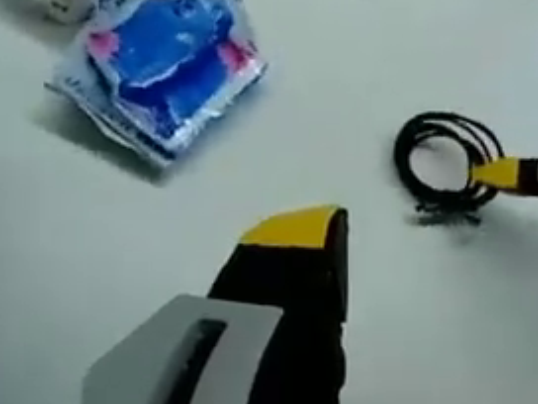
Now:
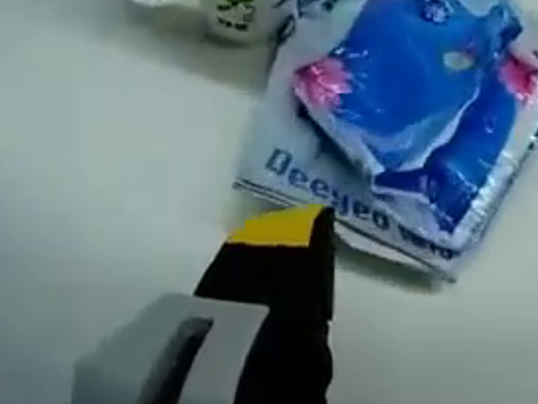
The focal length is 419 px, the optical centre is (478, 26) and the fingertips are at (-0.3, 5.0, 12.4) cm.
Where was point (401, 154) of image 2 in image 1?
[134, 79]
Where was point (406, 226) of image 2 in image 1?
[142, 131]
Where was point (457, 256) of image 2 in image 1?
[173, 158]
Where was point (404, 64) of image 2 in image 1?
[152, 35]
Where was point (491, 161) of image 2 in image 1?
[201, 102]
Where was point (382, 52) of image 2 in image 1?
[141, 29]
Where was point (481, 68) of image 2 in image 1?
[199, 41]
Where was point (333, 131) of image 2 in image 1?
[104, 69]
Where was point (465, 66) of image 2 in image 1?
[189, 40]
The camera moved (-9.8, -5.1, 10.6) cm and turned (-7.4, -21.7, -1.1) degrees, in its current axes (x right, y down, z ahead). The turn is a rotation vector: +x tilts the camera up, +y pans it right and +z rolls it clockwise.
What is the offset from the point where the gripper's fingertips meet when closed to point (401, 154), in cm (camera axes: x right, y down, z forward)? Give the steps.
Same point in image 1: (134, 79)
Lens distortion: too large to triangulate
Estimated depth ≈ 16.6 cm
Right of the camera ≈ -3.2 cm
Down from the camera ≈ 5.3 cm
Offset = (right, down, depth) - fingertips = (-3.2, 5.3, 16.6) - (-0.3, 5.0, 12.4) = (-2.9, 0.3, 4.2) cm
Would closing now pinch that exact spot? no
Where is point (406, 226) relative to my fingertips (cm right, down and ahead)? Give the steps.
Same point in image 1: (142, 131)
Lens distortion: too large to triangulate
Estimated depth ≈ 15.6 cm
Right of the camera ≈ -2.9 cm
Down from the camera ≈ 8.2 cm
Offset = (right, down, depth) - fingertips = (-2.9, 8.2, 15.6) - (-0.3, 5.0, 12.4) = (-2.6, 3.2, 3.2) cm
Would closing now pinch that exact spot? no
